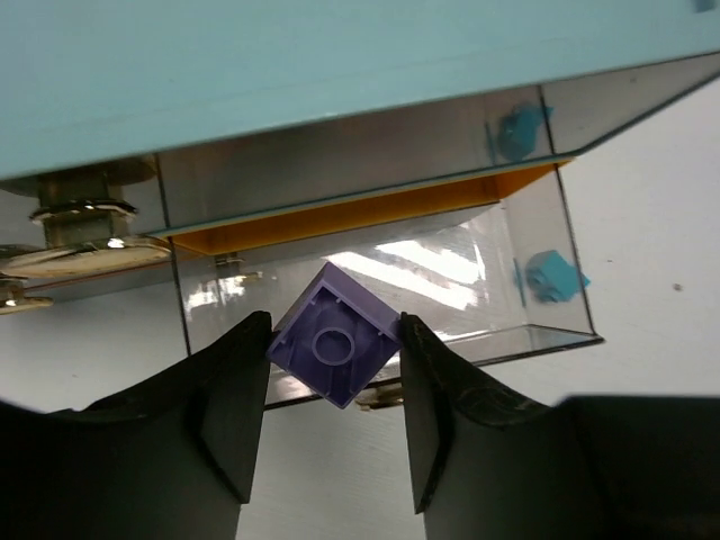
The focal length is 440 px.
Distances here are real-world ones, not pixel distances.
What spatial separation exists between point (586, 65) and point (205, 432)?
0.341 ft

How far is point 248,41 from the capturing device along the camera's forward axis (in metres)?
0.089

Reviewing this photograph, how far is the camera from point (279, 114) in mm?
87

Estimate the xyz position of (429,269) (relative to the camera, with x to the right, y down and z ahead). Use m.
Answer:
(0.056, -0.003, 0.321)

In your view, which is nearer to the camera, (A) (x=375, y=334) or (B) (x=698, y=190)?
(A) (x=375, y=334)

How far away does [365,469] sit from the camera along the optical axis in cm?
31.1

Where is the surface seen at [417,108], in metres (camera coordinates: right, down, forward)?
(0.014, -0.035, 0.092)

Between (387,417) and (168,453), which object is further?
(387,417)

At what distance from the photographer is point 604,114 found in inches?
4.75

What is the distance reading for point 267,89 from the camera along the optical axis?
3.46 inches

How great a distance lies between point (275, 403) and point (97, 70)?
0.407 feet

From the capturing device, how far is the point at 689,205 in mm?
332

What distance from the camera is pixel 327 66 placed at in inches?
3.49

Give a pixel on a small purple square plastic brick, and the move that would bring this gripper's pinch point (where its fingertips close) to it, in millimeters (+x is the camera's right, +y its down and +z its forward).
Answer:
[335, 347], offset (1, 6, -14)

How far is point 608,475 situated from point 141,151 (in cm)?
9.0

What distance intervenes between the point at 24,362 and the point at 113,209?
0.264 meters

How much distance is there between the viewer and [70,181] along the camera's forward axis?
0.354 feet

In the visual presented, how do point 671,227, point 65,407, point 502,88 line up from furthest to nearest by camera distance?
1. point 671,227
2. point 65,407
3. point 502,88
